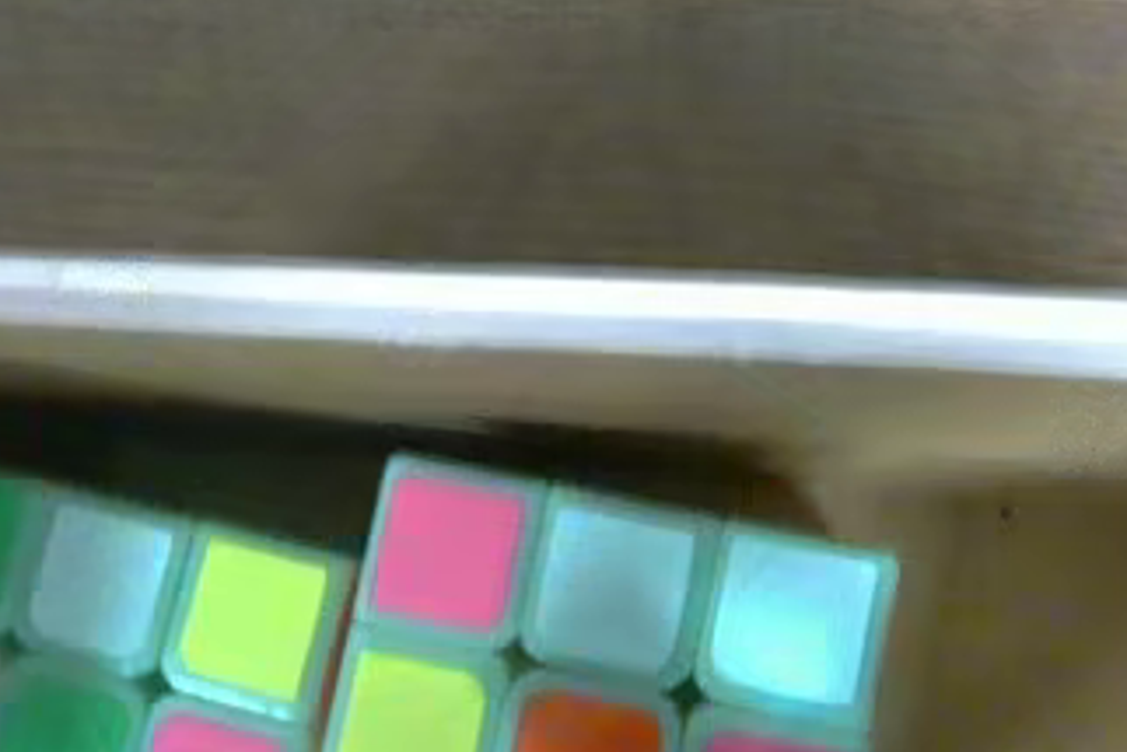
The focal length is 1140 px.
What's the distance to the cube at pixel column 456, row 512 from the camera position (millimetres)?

126 mm

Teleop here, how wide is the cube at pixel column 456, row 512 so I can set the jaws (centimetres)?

1.7 cm

